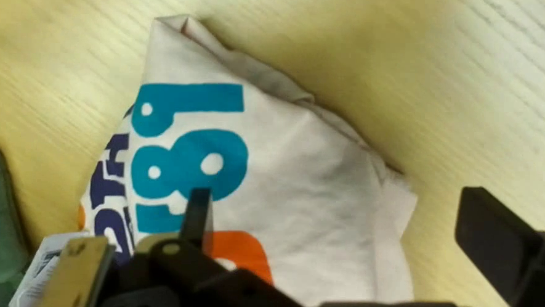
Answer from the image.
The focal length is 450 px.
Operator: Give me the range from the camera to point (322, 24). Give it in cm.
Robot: approx. 21.6 cm
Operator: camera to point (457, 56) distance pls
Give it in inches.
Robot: approx. 8.5 in
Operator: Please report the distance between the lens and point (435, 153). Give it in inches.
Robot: approx. 9.0 in
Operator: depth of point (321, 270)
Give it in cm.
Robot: approx. 20.7 cm
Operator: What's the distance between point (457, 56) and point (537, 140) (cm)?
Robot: approx. 5.7 cm
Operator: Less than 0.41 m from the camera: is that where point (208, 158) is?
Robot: yes
